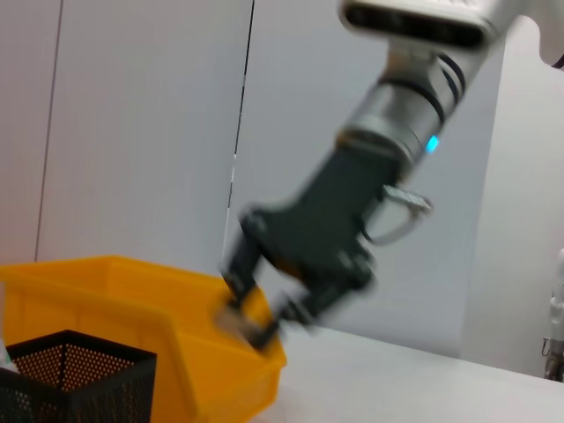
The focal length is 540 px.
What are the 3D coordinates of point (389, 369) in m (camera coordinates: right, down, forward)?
(0.145, 0.199, 0.686)

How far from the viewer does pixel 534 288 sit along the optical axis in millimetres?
2366

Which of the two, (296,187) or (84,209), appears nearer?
(84,209)

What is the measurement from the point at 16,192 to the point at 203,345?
0.229 m

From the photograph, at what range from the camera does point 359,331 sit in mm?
845

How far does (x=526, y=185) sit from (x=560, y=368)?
78.3 cm

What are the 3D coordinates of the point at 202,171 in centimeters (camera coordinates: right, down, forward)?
(-11.3, -6.5, 82.5)

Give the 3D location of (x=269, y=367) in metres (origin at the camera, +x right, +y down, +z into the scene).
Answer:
(-0.006, 0.132, 0.459)

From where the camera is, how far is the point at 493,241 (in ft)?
7.945

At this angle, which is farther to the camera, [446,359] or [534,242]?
[534,242]

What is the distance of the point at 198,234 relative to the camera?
842 mm

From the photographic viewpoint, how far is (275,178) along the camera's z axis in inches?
35.11

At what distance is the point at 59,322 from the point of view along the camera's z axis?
1.374 ft

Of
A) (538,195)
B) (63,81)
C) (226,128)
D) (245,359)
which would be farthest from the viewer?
(538,195)

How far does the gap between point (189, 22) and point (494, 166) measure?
6.621ft

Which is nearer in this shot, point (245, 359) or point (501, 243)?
point (245, 359)

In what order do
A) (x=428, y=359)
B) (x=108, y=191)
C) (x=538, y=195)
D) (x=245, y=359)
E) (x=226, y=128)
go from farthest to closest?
1. (x=538, y=195)
2. (x=226, y=128)
3. (x=428, y=359)
4. (x=108, y=191)
5. (x=245, y=359)

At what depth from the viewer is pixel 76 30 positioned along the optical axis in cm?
55.5

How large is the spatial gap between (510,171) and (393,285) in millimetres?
1821

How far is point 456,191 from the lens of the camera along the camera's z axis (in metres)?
0.803

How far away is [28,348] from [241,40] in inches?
26.61

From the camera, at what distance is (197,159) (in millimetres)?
806

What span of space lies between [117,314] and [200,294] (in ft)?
0.422
